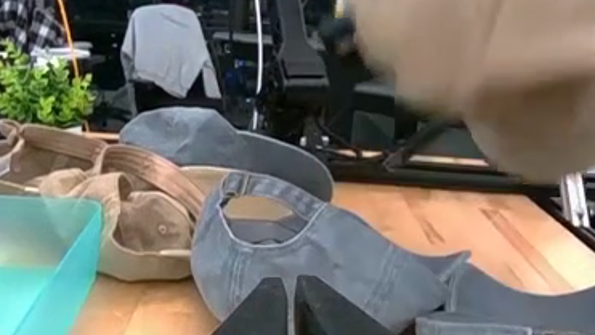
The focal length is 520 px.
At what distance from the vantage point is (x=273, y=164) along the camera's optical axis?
1.901 feet

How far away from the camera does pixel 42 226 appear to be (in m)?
0.445

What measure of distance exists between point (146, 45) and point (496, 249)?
3.112 metres

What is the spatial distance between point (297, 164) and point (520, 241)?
0.279 metres

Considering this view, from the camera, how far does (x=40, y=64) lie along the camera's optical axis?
2.141 ft

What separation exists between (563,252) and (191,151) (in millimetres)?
435

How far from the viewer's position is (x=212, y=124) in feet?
1.898

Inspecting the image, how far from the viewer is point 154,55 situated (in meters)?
3.348

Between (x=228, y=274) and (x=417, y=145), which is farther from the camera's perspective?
(x=417, y=145)

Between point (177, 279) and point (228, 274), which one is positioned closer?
point (228, 274)

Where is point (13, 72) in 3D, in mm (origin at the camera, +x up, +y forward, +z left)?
(122, 641, 363)

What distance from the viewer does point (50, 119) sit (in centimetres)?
64.3

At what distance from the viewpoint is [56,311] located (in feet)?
1.099

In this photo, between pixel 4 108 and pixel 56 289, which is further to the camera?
pixel 4 108

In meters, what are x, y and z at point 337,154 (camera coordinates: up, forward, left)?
(0.018, 0.818, -0.059)

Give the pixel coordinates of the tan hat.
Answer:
(502, 39)

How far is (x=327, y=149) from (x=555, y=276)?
1.236 feet

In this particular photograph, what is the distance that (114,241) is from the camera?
42.7 centimetres
